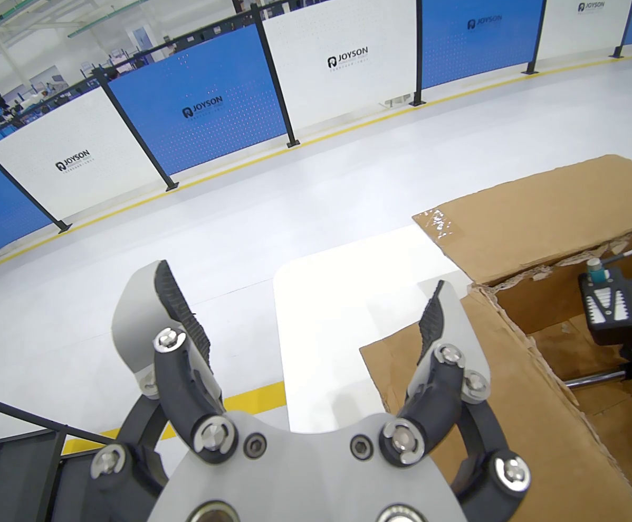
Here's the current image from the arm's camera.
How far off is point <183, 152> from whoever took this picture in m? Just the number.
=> 2.50
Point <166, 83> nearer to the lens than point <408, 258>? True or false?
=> False
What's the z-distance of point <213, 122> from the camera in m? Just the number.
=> 2.40
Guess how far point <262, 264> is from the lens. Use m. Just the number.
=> 1.56
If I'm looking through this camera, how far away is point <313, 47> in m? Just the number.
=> 2.22
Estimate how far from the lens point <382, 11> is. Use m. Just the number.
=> 2.16
